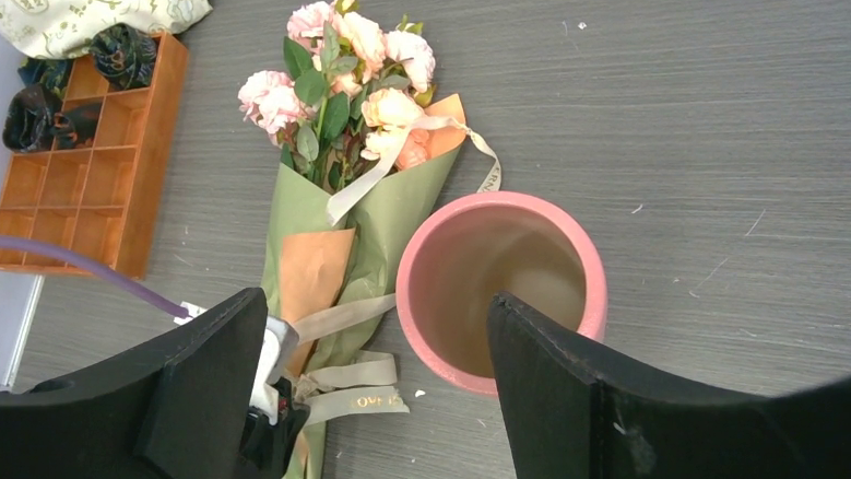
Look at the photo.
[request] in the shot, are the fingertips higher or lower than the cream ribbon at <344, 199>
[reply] lower
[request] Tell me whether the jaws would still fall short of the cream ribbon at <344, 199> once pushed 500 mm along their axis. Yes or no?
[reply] no
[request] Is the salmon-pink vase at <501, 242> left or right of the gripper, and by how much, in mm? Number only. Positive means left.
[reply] -63
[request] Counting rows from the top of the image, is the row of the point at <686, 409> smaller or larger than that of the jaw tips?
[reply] larger
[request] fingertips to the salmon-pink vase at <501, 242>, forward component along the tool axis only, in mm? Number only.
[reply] 70
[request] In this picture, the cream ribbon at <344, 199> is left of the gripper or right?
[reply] left
